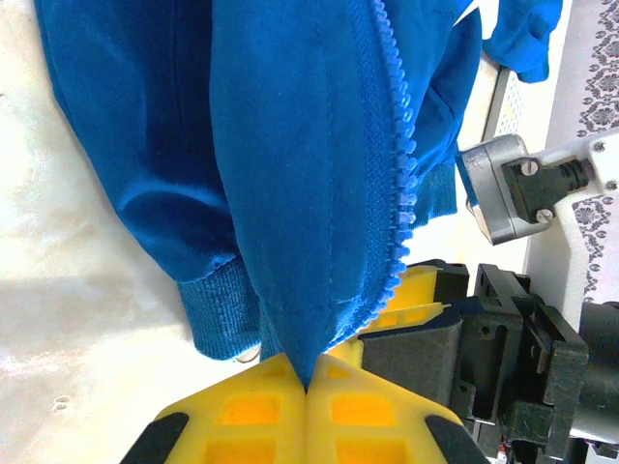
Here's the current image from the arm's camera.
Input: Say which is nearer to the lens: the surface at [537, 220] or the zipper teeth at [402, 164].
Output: The zipper teeth at [402, 164] is in front.
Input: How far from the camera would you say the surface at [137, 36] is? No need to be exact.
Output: The depth is 12 cm.
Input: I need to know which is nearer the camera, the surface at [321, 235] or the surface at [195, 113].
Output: the surface at [321, 235]
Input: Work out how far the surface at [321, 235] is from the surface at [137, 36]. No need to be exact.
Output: Around 9 cm, point to point.
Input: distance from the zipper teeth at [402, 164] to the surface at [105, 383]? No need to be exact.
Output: Roughly 14 cm.
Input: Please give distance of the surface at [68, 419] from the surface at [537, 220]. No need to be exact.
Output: Estimated: 19 cm.
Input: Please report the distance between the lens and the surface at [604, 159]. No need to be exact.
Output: Roughly 14 cm.
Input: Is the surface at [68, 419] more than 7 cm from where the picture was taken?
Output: yes
